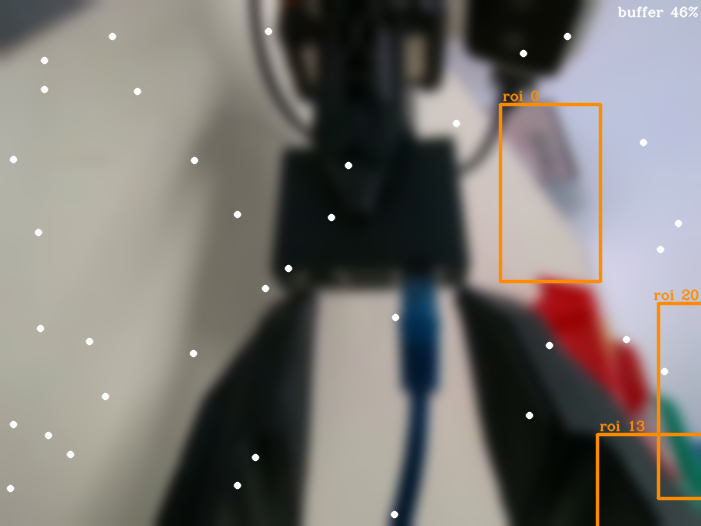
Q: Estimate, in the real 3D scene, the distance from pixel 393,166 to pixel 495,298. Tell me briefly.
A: The real-world distance between pixel 393,166 and pixel 495,298 is approximately 5 cm.
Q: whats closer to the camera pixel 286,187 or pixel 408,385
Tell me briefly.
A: Of pixel 286,187 and pixel 408,385, the one in front from the camera's view is pixel 408,385.
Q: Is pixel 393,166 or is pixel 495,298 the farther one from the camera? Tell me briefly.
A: Comparing pixel 393,166 with pixel 495,298, the object at greater depth is pixel 393,166.
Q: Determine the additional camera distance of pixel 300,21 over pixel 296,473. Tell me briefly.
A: Relative to the camera, pixel 300,21 is deeper than pixel 296,473 by 7 cm.
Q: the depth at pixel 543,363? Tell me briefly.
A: Relative to the camera, pixel 543,363 sits at a depth of 7 cm.
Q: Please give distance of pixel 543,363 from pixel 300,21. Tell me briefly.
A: Pixel 543,363 and pixel 300,21 sit about 13 cm from each other.
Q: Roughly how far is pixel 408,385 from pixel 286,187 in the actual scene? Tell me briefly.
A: A string stretched from pixel 408,385 to pixel 286,187 would measure 7 cm.
